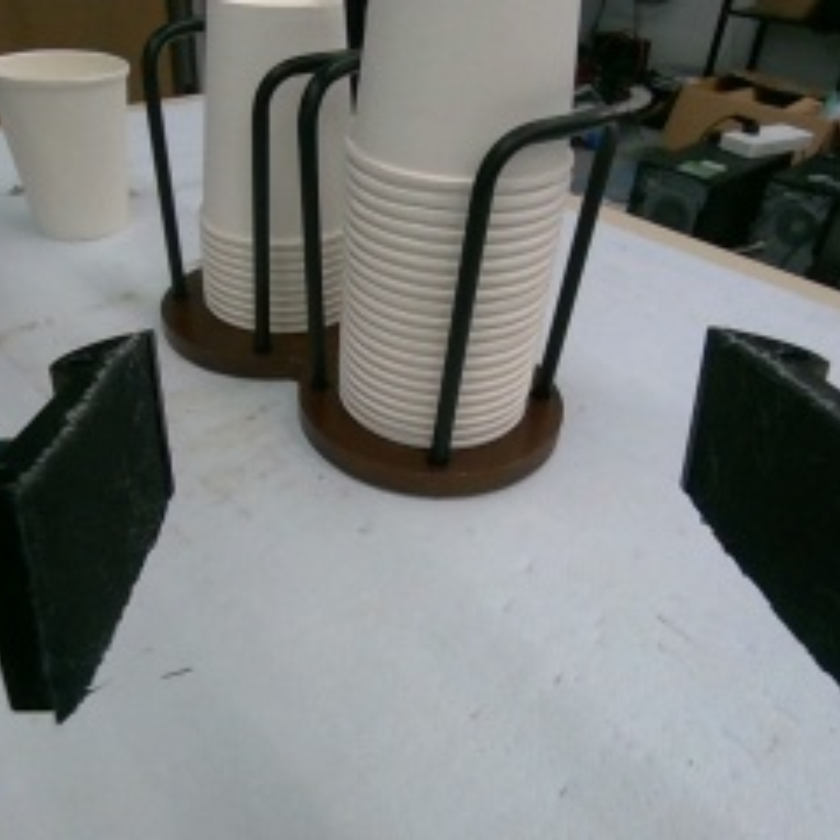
Tell me how long the lone cup is, end to end. (in m) Round it.
0.11 meters.
How wide does the hand have to open to take the lone cup, in m? Round it.
0.06 meters.
Camera distance of the lone cup, in m? Round it.
0.41 meters.
